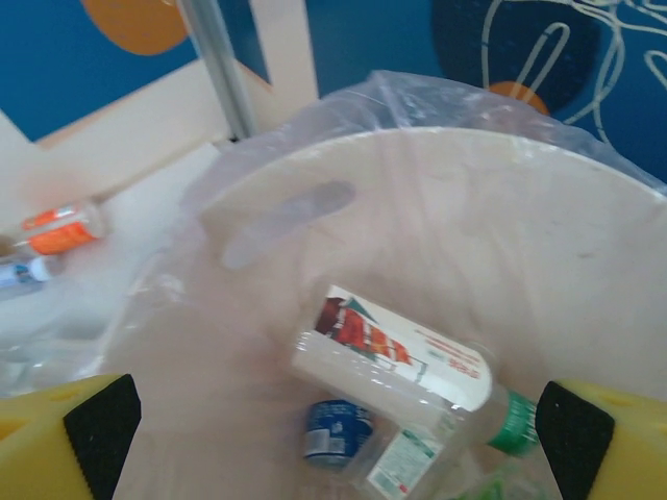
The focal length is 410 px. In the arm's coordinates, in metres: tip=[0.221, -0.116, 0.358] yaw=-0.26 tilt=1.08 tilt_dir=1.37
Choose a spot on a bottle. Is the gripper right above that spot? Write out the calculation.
Bottle: pixel (391, 359)
Going straight down, the gripper lands at: (370, 486)
Offset right in the image ≈ 0.017 m
Offset up in the image ≈ 0.063 m
Image right, in the arm's axes = (cos(yaw), sin(yaw)) = (cos(-0.26), sin(-0.26)) = (0.966, -0.257)
Image up, in the arm's axes = (-sin(yaw), cos(yaw)) = (0.257, 0.966)
Move = offset right × image right + offset up × image up = 0.017 × (0.966, -0.257) + 0.063 × (0.257, 0.966) = (0.033, 0.056) m
Target = tip + move = (0.221, -0.116) + (0.033, 0.056) = (0.254, -0.060) m
Distance to move = √(0.033² + 0.056²) = 0.065 m
Lined up (within 0.02 m)? 0.065 ≥ 0.02, so no
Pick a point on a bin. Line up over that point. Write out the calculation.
Bin: pixel (500, 229)
Going straight down, the gripper lands at: (370, 486)
Offset right in the image ≈ 0.086 m
Offset up in the image ≈ 0.121 m
Image right, in the arm's axes = (cos(yaw), sin(yaw)) = (cos(-0.26), sin(-0.26)) = (0.966, -0.257)
Image up, in the arm's axes = (-sin(yaw), cos(yaw)) = (0.257, 0.966)
Move = offset right × image right + offset up × image up = 0.086 × (0.966, -0.257) + 0.121 × (0.257, 0.966) = (0.114, 0.095) m
Target = tip + move = (0.221, -0.116) + (0.114, 0.095) = (0.335, -0.021) m
Distance to move = √(0.114² + 0.095²) = 0.148 m
Lined up before moving (within 0.02 m)? 0.148 ≥ 0.02, so no
